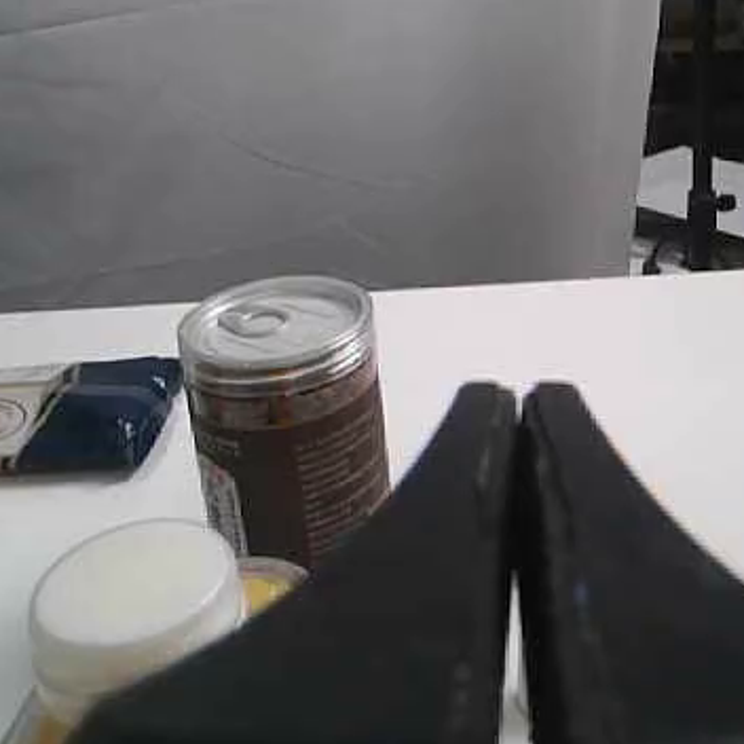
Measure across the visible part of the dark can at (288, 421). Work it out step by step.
Real size: about 7.1 cm
Endpoints: (193, 431), (382, 412)
Size in pixels = sqrt((382 - 193)^2 + (431 - 412)^2) = 190 px
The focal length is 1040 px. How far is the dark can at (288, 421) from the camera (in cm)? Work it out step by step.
Distance from the camera = focal length * real size / size in pixels = 1040 * 7.1 / 190 = 38.9 cm
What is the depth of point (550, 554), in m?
0.08
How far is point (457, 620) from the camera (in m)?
0.07
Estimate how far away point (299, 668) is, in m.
0.06
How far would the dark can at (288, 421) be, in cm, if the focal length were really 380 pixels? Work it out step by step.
Distance from the camera = focal length * real size / size in pixels = 380 * 7.1 / 190 = 14.2 cm
